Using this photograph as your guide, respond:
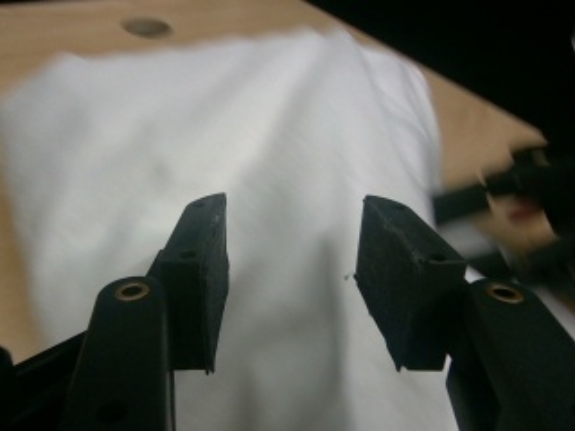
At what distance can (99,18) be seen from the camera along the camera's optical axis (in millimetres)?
392

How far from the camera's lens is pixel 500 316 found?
65 millimetres

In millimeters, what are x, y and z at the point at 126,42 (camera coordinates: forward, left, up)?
(366, 156, 168)

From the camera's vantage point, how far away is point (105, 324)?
0.196ft

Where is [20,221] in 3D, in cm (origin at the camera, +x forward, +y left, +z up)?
(18.6, 13.5, -0.3)

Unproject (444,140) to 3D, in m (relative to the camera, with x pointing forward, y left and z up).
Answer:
(0.350, -0.136, 0.065)

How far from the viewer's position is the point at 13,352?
15.4 centimetres

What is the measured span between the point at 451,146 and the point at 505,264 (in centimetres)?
17.2

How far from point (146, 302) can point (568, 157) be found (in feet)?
0.76

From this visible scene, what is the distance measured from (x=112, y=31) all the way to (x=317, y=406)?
0.39m

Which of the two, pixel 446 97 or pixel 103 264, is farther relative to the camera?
pixel 446 97

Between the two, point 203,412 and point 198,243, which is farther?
point 203,412

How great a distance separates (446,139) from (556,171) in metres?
0.15

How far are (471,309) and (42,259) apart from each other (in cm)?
17.5

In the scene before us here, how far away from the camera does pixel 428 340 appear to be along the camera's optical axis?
0.08 metres

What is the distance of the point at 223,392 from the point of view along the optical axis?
0.503 feet

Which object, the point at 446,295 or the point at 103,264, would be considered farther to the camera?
the point at 103,264

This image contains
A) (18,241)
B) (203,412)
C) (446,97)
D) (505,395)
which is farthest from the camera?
(446,97)

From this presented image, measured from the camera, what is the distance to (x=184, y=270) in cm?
7.3

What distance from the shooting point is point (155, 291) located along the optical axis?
0.223 feet

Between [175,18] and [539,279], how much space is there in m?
0.42

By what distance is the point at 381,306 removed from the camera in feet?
0.30

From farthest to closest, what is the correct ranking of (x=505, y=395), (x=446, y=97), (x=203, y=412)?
(x=446, y=97) → (x=203, y=412) → (x=505, y=395)
